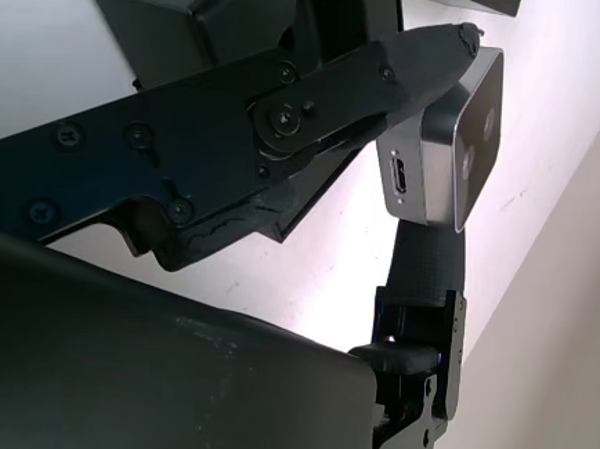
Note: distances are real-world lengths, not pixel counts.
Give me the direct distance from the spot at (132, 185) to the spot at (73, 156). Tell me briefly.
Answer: Close to 8 mm.
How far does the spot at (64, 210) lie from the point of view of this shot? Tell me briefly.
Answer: Depth: 74 mm.
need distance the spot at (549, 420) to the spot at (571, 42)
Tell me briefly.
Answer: Straight line: 640 mm.
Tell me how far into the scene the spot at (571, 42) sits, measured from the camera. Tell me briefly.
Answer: Depth: 639 mm.
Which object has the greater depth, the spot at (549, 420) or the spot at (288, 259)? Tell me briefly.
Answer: It's the spot at (549, 420).
